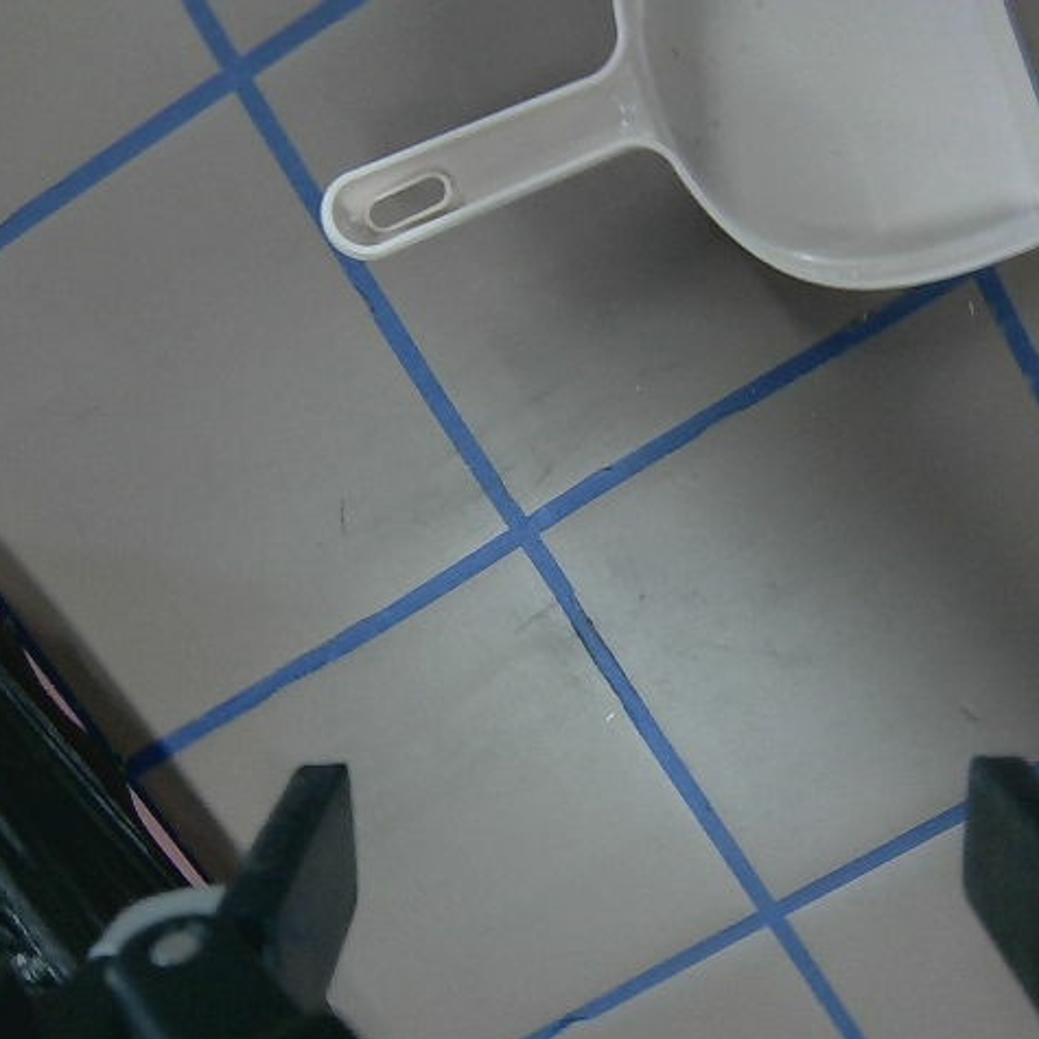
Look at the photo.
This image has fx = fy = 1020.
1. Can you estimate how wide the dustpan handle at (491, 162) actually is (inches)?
Around 1.2 in, I'd say.
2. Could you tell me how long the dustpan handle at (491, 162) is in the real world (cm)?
I'd put the dustpan handle at (491, 162) at 12.8 cm.
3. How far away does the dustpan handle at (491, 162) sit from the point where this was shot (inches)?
It's 14.7 in away.
